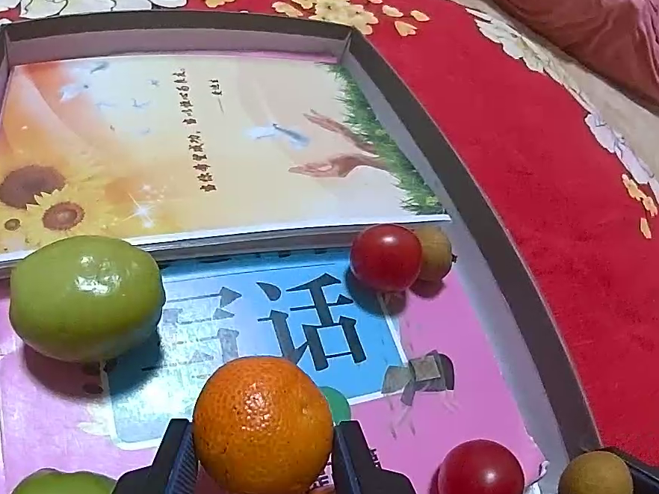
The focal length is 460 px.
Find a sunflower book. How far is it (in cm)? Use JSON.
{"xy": [184, 155], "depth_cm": 19.4}
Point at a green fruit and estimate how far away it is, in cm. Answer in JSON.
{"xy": [89, 297], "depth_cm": 12.7}
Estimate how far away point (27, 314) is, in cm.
12.4
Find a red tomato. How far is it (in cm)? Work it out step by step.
Pixel: (388, 253)
Edges: (383, 290), (388, 224)
Size in the image = √((388 - 383)² + (290 - 224)²) = 66 px
Actual size ≈ 2.7 cm
Distance = focal length × actual size / size in the image = 460 × 2.7 / 66 = 18.8 cm
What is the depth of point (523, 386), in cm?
18.2
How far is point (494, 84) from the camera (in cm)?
30.6
